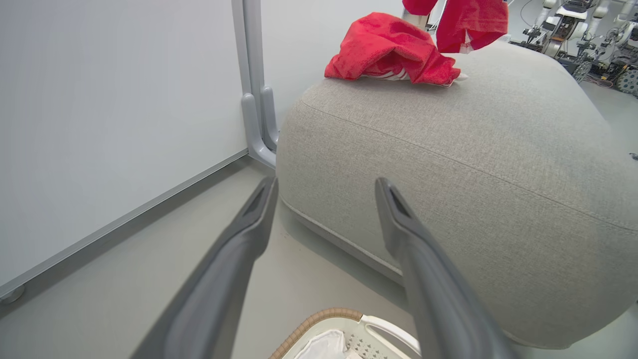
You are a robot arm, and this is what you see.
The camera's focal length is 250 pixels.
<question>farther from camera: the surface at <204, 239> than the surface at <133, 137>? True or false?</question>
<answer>True.</answer>
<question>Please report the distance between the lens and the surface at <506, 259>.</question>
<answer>About 27.8 centimetres.</answer>
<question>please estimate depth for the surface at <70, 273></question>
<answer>About 42.4 centimetres.</answer>
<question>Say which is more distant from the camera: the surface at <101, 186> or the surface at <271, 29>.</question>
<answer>The surface at <271, 29>.</answer>
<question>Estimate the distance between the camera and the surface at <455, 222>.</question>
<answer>About 30.2 centimetres.</answer>
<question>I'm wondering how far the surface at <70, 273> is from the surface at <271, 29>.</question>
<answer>About 65.8 centimetres.</answer>
